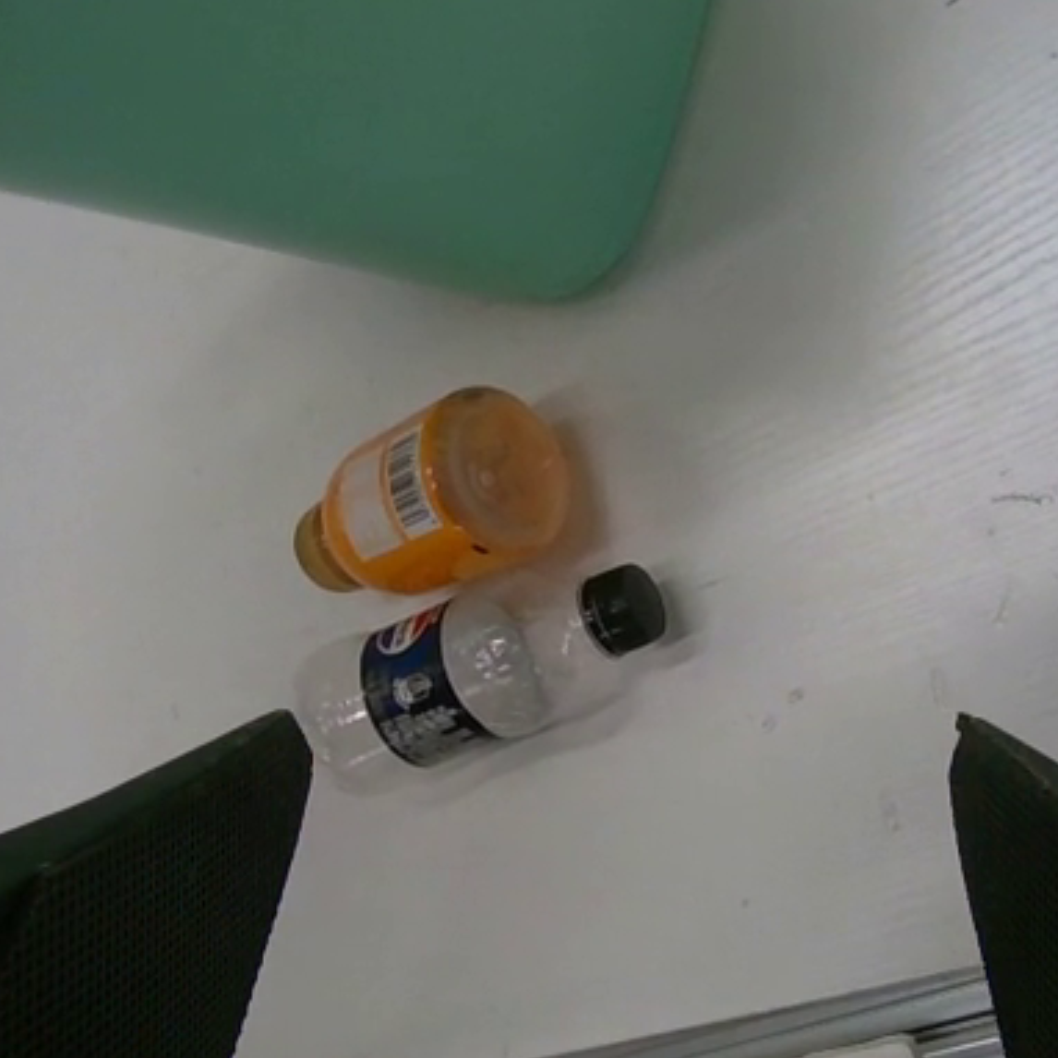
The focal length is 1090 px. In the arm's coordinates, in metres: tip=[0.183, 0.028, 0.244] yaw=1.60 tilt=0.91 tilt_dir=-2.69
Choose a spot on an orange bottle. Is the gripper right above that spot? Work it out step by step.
Orange bottle: at (436, 491)
Spot straight below the gripper: (980, 619)
Gap right in the picture ≈ -0.164 m
Gap up in the picture ≈ 0.040 m
Picture right, in the arm's axes = (cos(yaw), sin(yaw)) = (cos(1.60), sin(1.60)) = (-0.029, 1.000)
Picture up, in the arm's axes = (-sin(yaw), cos(yaw)) = (-1.000, -0.029)
Move = gap right × picture right + gap up × picture up = -0.164 × (-0.029, 1.000) + 0.040 × (-1.000, -0.029) = (-0.035, -0.165) m
New position = tip + move = (0.183, 0.028) + (-0.035, -0.165) = (0.148, -0.137) m
Distance to move = √((-0.035)² + (-0.165)²) = 0.169 m
Lined up (within 0.02 m)? 0.169 ≥ 0.02, so no
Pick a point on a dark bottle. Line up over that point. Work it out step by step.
Dark bottle: at (463, 679)
Spot straight below the gripper: (980, 619)
Gap right in the picture ≈ -0.170 m
Gap up in the picture ≈ -0.026 m
Picture right, in the arm's axes = (cos(yaw), sin(yaw)) = (cos(1.60), sin(1.60)) = (-0.029, 1.000)
Picture up, in the arm's axes = (-sin(yaw), cos(yaw)) = (-1.000, -0.029)
Move = gap right × picture right + gap up × picture up = -0.170 × (-0.029, 1.000) + (-0.026) × (-1.000, -0.029) = (0.031, -0.169) m
New position = tip + move = (0.183, 0.028) + (0.031, -0.169) = (0.214, -0.141) m
Distance to move = √(0.031² + (-0.169)²) = 0.172 m
Lined up before the move (within 0.02 m)? 0.172 ≥ 0.02, so no
